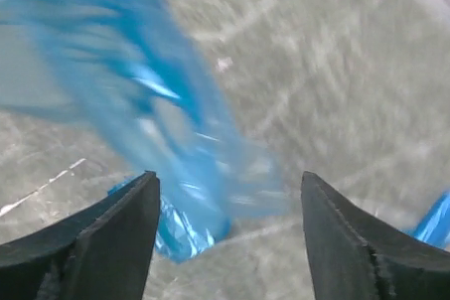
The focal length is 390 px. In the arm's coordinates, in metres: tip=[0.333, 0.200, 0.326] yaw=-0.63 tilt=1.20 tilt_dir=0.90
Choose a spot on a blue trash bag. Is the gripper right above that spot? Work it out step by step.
Blue trash bag: at (67, 37)
Spot straight below the gripper: (212, 236)
Error right in the image ≈ -0.081 m
Error up in the image ≈ 0.077 m
Image right, in the arm's axes = (cos(yaw), sin(yaw)) = (cos(-0.63), sin(-0.63)) = (0.808, -0.589)
Image up, in the arm's axes = (-sin(yaw), cos(yaw)) = (0.589, 0.808)
Move = error right × image right + error up × image up = -0.081 × (0.808, -0.589) + 0.077 × (0.589, 0.808) = (-0.020, 0.110) m
Target = tip + move = (0.333, 0.200) + (-0.020, 0.110) = (0.313, 0.310) m
Distance to move = √((-0.020)² + 0.110²) = 0.112 m
Lined up (within 0.02 m)? 0.112 ≥ 0.02, so no
